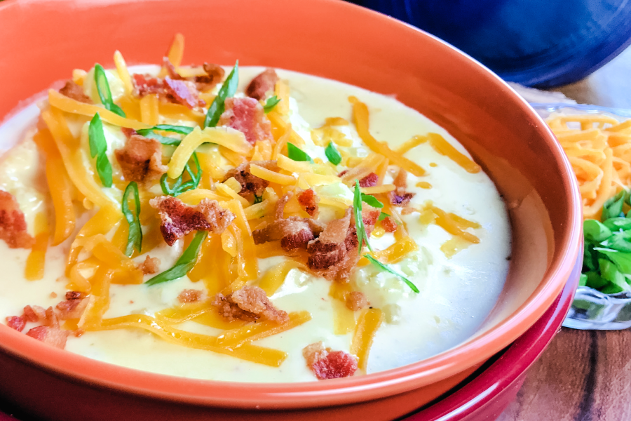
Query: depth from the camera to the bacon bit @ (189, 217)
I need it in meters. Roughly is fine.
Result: The bacon bit @ (189, 217) sits about 0.19 m away.
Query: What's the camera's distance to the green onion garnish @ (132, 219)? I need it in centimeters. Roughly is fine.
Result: Roughly 19 cm.
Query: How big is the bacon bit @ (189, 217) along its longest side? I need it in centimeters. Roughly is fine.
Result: About 2 cm.
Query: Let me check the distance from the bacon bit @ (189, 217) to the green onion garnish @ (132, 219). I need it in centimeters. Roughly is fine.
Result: About 2 cm apart.
